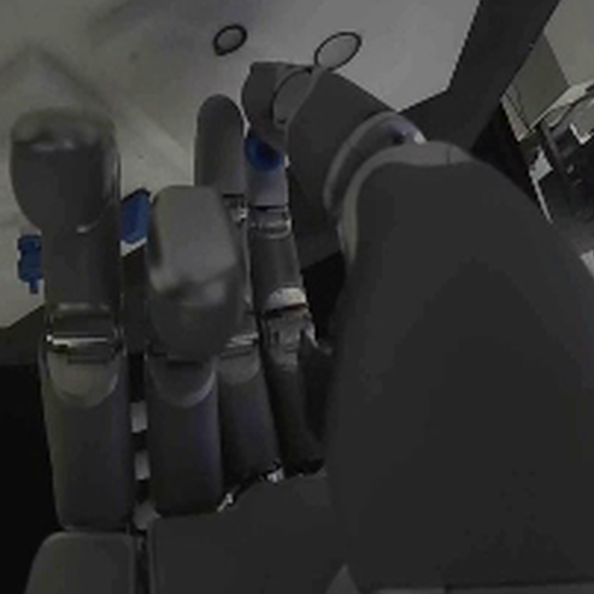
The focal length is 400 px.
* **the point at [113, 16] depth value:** 10.1 cm
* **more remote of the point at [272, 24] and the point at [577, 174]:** the point at [577, 174]
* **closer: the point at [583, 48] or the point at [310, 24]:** the point at [310, 24]
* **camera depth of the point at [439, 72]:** 22.0 cm
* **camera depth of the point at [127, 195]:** 19.1 cm
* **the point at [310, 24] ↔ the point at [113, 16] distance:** 7.1 cm
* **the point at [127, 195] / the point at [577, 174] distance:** 166.2 cm
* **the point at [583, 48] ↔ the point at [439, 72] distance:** 139.7 cm
